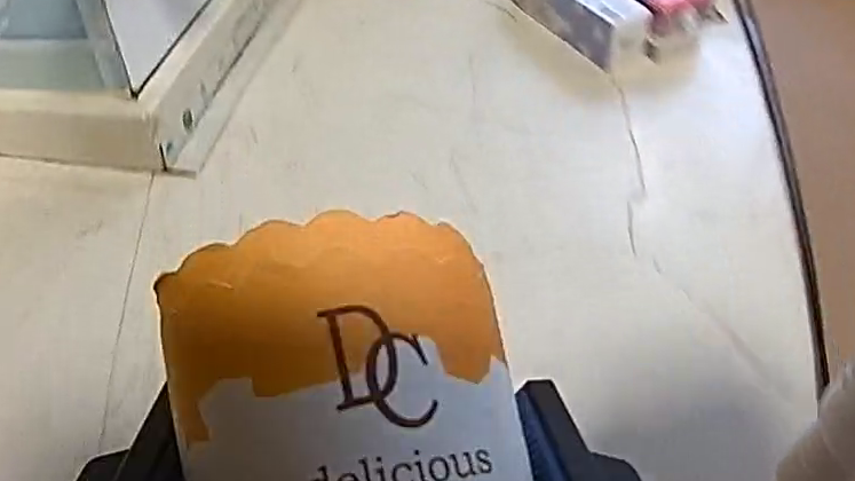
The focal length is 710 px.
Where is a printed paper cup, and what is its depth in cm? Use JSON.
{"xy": [339, 385], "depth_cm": 8.7}
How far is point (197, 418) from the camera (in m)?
0.091
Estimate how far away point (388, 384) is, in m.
0.088
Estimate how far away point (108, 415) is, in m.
0.267
